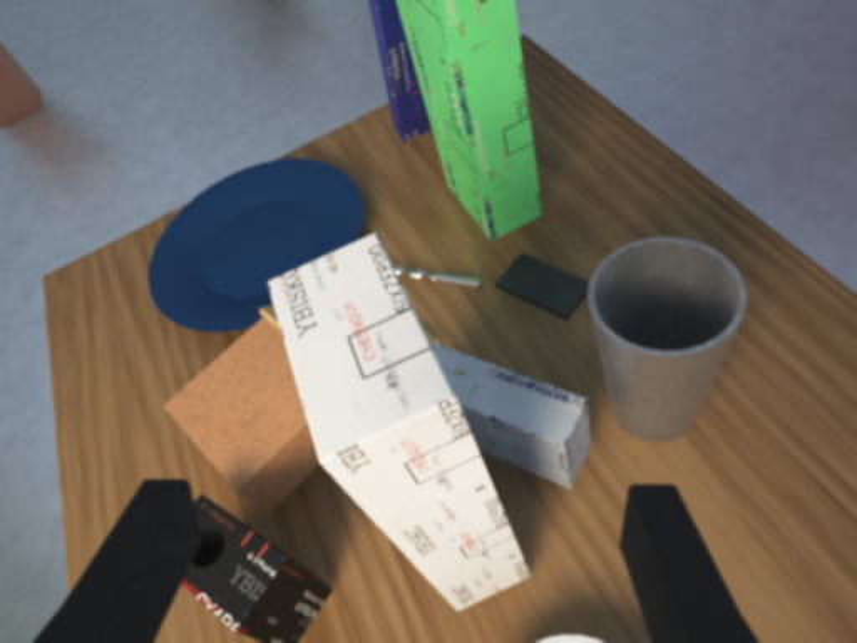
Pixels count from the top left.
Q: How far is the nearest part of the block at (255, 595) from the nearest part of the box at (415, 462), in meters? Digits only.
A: 0.063
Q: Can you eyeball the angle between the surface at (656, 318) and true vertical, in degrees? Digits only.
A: 5
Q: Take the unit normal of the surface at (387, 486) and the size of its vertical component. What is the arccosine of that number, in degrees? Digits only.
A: 90
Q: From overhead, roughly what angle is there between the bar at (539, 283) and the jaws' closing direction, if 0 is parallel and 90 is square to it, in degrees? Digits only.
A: 38
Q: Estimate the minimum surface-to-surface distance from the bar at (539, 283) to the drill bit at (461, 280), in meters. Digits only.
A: 0.010
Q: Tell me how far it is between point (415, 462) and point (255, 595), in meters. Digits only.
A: 0.159
